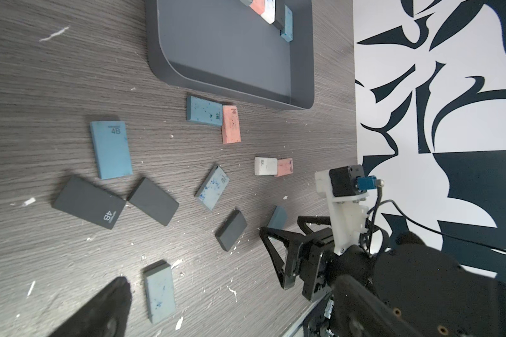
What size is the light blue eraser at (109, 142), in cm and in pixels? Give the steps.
True size ≈ 4.4 cm
Opposite edges: (106, 121), (115, 177)
Size in the image = sqrt((115 - 106)^2 + (177 - 121)^2) = 57 px
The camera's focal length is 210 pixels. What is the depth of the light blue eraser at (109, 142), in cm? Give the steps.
Distance from the camera = focal length * true size / size in the image = 210 * 4.4 / 57 = 16.2 cm
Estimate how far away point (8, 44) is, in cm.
14.2
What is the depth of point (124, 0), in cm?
19.2
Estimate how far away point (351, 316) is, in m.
0.083
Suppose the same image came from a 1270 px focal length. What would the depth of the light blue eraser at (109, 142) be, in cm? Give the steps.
Distance from the camera = focal length * true size / size in the image = 1270 * 4.4 / 57 = 98.0 cm
